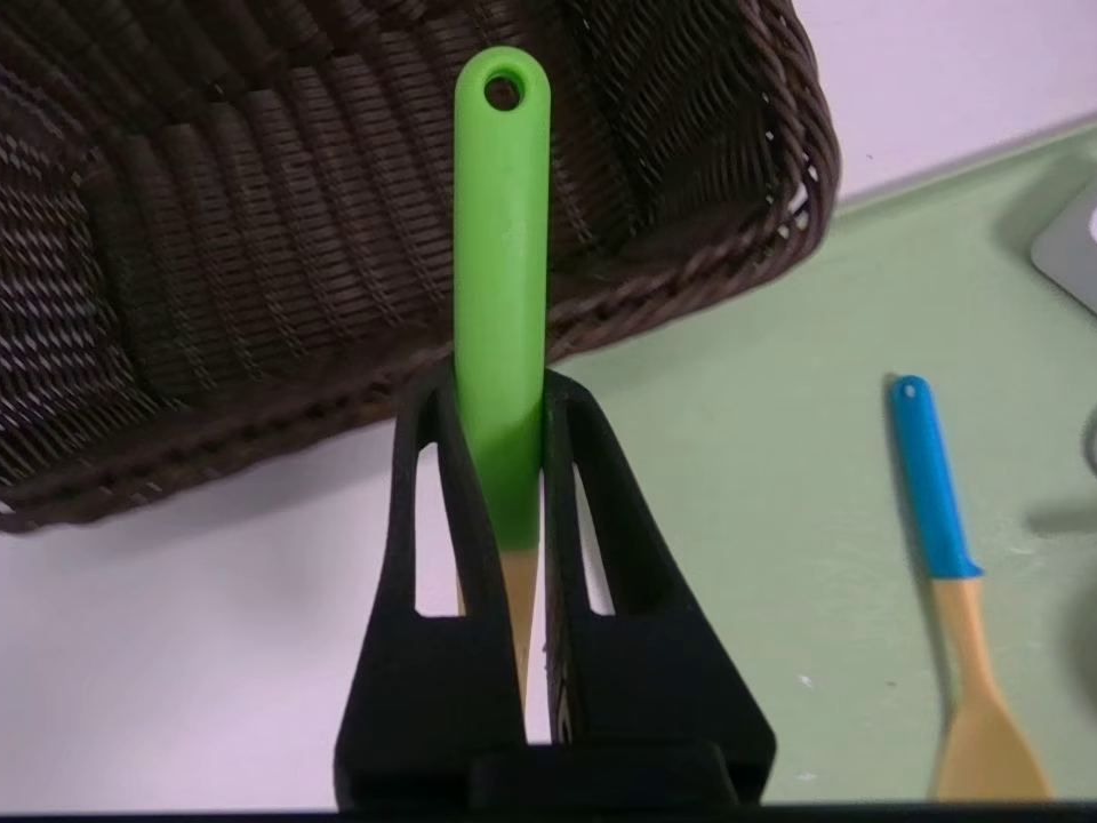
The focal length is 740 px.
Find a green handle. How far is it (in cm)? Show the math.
Location: (498, 135)
Endpoints: (453, 298), (545, 299)
Span in the image = sqrt((545 - 453)**2 + (299 - 298)**2) = 92 px
True span ~ 1.4 cm
Depth = focal length * true span / span in the image = 740 * 1.4 / 92 = 11.3 cm
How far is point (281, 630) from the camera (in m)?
0.318
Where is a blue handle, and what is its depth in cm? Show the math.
Location: (915, 418)
Endpoints: (901, 378), (957, 578)
Span in the image = sqrt((957 - 901)**2 + (578 - 378)**2) = 208 px
True span ~ 7.7 cm
Depth = focal length * true span / span in the image = 740 * 7.7 / 208 = 27.4 cm
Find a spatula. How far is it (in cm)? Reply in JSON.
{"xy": [991, 767], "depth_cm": 26.6}
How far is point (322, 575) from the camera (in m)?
0.318
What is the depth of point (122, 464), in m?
0.229
